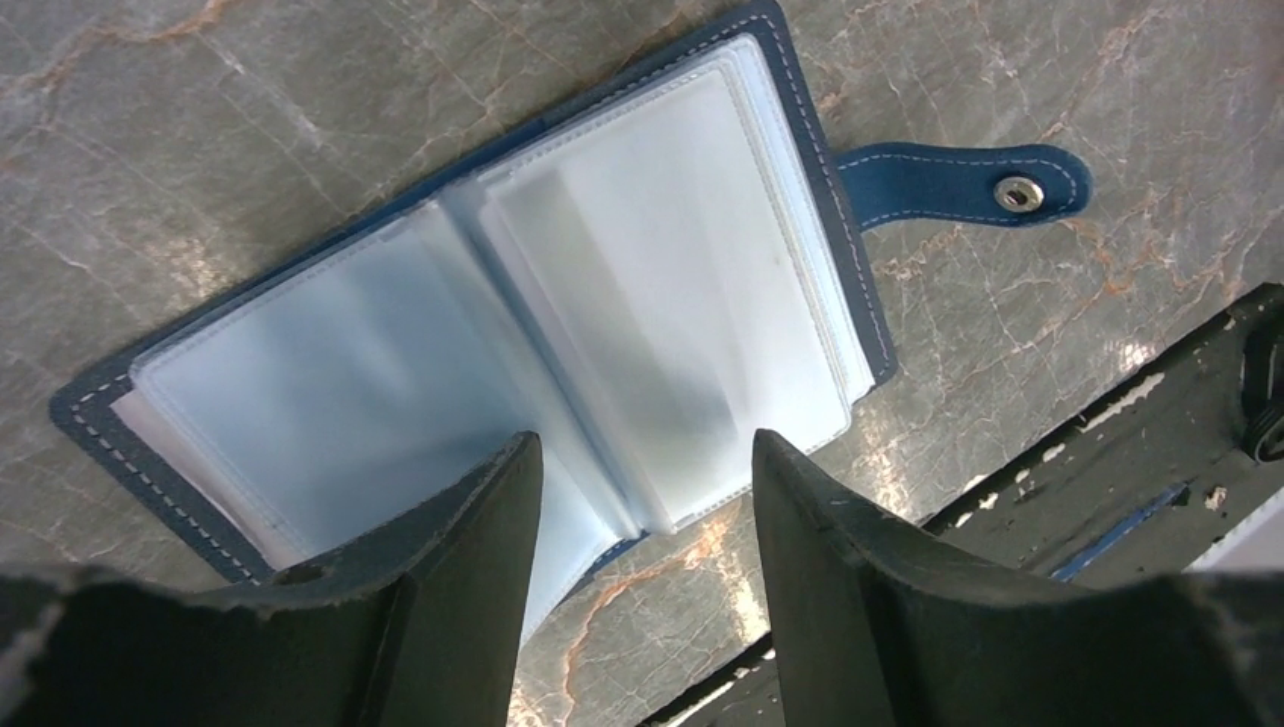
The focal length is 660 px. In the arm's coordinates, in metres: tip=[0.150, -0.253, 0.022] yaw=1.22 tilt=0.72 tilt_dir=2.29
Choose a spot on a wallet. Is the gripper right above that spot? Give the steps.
Wallet: at (603, 294)
Going straight down, the gripper lands at: (642, 445)
Offset right in the image ≈ -0.009 m
Offset up in the image ≈ 0.035 m
Image right, in the arm's axes = (cos(yaw), sin(yaw)) = (cos(1.22), sin(1.22)) = (0.344, 0.939)
Image up, in the arm's axes = (-sin(yaw), cos(yaw)) = (-0.939, 0.344)
Move = offset right · image right + offset up · image up = -0.009 · (0.344, 0.939) + 0.035 · (-0.939, 0.344) = (-0.036, 0.004) m
Target = tip + move = (0.150, -0.253) + (-0.036, 0.004) = (0.114, -0.249) m
Length of the move = √((-0.036)² + 0.004²) = 0.036 m
Lined up (within 0.02 m)? 0.036 ≥ 0.02, so no
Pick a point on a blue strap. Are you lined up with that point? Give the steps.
Blue strap: at (907, 180)
Going straight down, the gripper lands at: (642, 445)
Offset right in the image ≈ 0.068 m
Offset up in the image ≈ 0.058 m
Image right, in the arm's axes = (cos(yaw), sin(yaw)) = (cos(1.22), sin(1.22)) = (0.344, 0.939)
Image up, in the arm's axes = (-sin(yaw), cos(yaw)) = (-0.939, 0.344)
Move = offset right · image right + offset up · image up = 0.068 · (0.344, 0.939) + 0.058 · (-0.939, 0.344) = (-0.031, 0.084) m
Target = tip + move = (0.150, -0.253) + (-0.031, 0.084) = (0.119, -0.169) m
Length of the move = √((-0.031)² + 0.084²) = 0.090 m
Lined up (within 0.02 m)? 0.090 ≥ 0.02, so no
